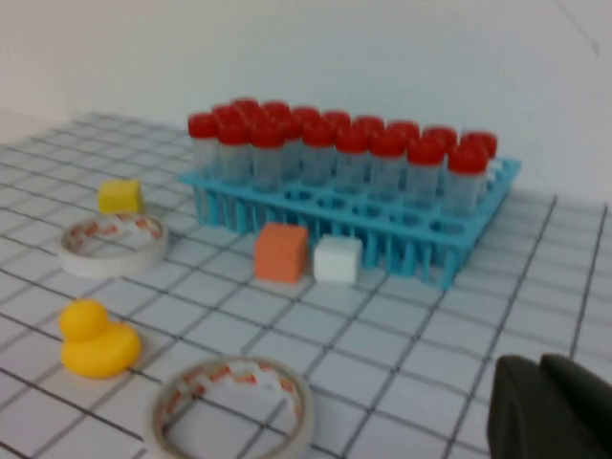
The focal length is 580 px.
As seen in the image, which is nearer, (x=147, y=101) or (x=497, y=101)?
(x=497, y=101)

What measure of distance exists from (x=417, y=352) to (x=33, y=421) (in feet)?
0.779

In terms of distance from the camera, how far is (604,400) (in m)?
0.092

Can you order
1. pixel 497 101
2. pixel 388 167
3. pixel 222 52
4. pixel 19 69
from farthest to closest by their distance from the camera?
1. pixel 19 69
2. pixel 222 52
3. pixel 497 101
4. pixel 388 167

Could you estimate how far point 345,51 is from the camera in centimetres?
64.5

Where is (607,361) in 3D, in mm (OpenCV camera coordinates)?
(201, 81, 378)

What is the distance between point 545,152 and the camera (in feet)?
1.943

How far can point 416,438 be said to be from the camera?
1.056ft

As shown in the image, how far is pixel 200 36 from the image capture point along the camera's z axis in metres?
0.728

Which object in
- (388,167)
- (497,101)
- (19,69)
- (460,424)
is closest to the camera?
(460,424)

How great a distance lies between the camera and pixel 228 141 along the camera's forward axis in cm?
48.9

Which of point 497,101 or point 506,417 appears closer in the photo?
point 506,417

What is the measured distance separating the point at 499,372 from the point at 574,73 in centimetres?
52.3

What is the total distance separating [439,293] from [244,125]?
210 mm

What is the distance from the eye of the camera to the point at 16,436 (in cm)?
32.4

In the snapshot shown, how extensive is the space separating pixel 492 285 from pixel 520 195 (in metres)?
0.182

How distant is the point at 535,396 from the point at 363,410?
25.7 centimetres

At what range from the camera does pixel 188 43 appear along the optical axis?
740 millimetres

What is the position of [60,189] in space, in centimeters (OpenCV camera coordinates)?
(-24.9, -5.0, 60.9)

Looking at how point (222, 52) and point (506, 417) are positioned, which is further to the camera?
point (222, 52)

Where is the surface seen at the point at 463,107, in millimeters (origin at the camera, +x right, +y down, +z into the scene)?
(173, -137, 611)

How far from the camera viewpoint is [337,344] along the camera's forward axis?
0.390 metres

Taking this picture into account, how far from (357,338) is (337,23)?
386 mm
